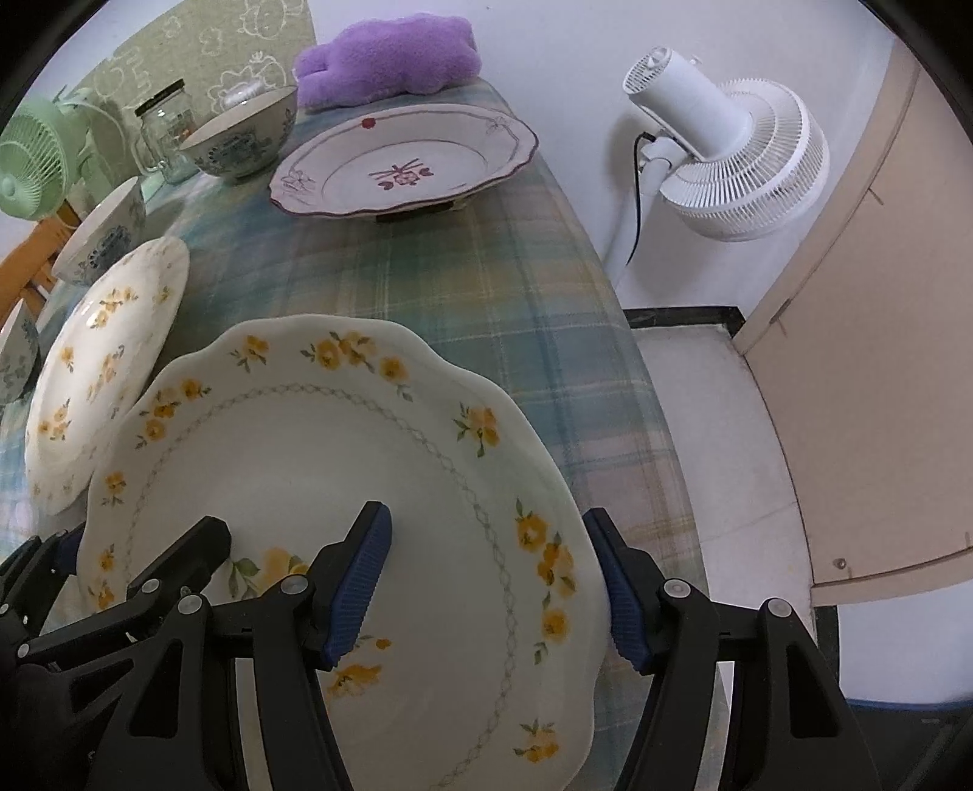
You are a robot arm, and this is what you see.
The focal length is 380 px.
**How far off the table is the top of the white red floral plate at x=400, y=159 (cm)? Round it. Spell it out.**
three centimetres

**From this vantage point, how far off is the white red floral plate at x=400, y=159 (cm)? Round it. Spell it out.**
twenty-three centimetres

